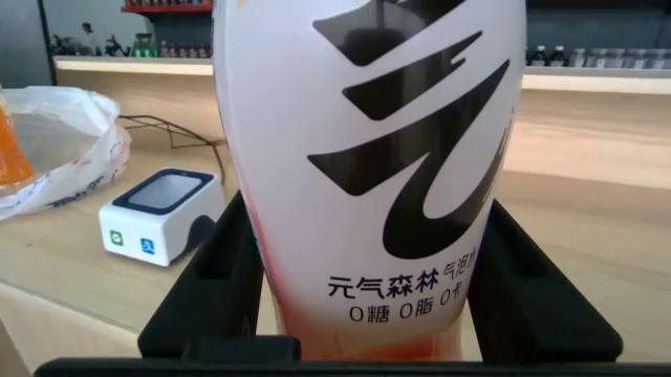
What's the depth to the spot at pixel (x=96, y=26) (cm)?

242.5 cm.

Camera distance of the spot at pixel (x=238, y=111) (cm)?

6.2 cm.

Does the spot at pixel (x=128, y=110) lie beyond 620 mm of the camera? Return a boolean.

True

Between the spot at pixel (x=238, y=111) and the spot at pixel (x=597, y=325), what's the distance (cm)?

8.0 cm.

